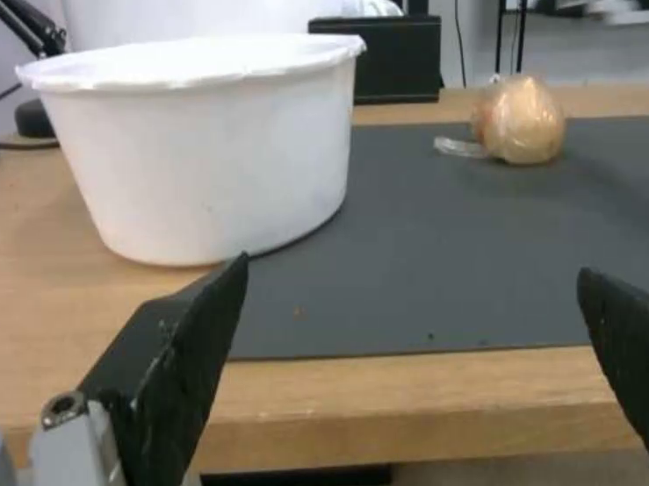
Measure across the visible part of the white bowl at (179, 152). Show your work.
True size ≈ 17.8 cm
Edges: (70, 165), (349, 134)
Apparent size = √((349 − 70)² + (165 − 134)²) = 281 px
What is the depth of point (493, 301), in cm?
23.7
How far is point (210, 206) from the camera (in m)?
0.252
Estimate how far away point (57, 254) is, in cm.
30.0
